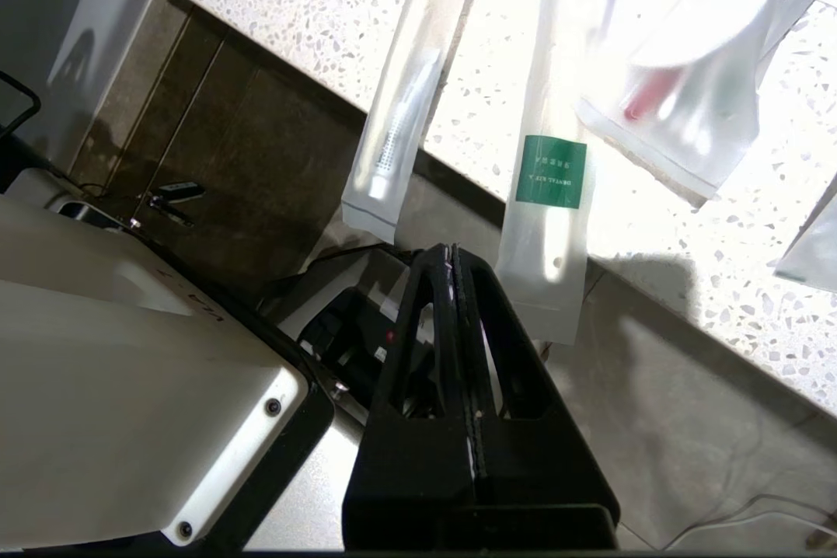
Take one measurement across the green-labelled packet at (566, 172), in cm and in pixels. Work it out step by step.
Real span ≈ 3.6 cm
Endpoints: (515, 165), (595, 176)
Span in pixels = √((595 − 515)² + (176 − 165)²) = 81 px
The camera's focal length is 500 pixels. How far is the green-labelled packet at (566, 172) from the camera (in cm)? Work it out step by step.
Distance = focal length × real span / span in pixels = 500 × 3.6 / 81 = 22.2 cm
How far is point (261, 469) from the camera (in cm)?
31.9
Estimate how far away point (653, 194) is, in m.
0.215
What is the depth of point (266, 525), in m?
0.305
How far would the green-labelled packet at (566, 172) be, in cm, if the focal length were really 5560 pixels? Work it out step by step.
Distance = focal length × real span / span in pixels = 5560 × 3.6 / 81 = 247.1 cm
